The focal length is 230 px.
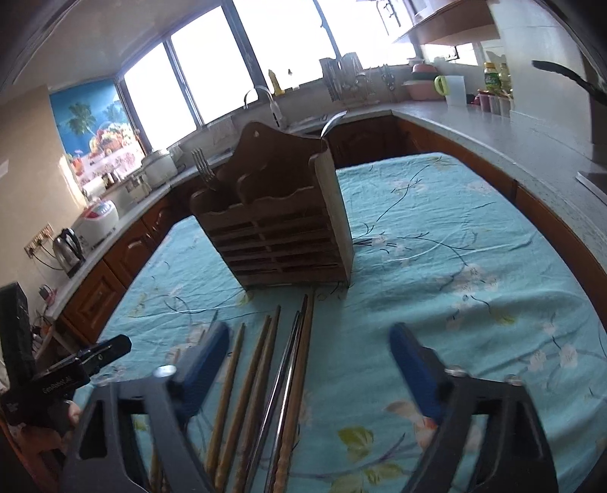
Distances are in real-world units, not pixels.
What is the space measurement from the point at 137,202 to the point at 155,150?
445mm

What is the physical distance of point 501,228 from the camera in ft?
0.744

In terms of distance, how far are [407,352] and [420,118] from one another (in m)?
0.824

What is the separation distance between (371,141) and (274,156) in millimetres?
1055

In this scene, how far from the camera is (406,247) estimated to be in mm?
263

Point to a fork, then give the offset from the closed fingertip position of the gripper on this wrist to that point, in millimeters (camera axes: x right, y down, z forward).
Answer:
(202,168), offset (-125, -144, 109)

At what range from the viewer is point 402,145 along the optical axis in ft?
3.258

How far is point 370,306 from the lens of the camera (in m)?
0.220

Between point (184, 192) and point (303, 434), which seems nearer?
point (303, 434)

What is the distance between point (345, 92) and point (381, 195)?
4.129 feet

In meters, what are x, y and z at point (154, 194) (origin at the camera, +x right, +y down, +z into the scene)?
(-1.070, -0.460, 1.320)

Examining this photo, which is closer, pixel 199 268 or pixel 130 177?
pixel 199 268

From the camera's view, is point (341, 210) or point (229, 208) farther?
point (341, 210)

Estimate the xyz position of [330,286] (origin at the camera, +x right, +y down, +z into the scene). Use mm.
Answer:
(24, 28, 258)

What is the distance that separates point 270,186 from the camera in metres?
0.228

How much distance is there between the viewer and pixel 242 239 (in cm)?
24.3

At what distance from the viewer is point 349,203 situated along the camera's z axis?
38.9 centimetres

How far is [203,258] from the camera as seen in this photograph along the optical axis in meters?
0.412
